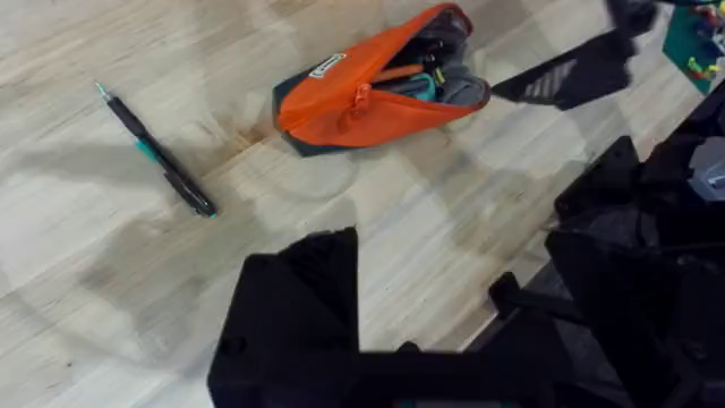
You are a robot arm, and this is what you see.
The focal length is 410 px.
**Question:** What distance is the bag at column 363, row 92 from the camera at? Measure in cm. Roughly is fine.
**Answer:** 35 cm

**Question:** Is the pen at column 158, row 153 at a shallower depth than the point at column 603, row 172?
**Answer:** yes

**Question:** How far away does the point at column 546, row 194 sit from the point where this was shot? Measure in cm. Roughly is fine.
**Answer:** 60 cm

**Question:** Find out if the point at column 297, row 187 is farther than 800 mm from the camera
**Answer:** no

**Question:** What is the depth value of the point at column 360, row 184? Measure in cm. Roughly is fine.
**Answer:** 46 cm

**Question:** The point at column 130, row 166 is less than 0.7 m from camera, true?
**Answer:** yes

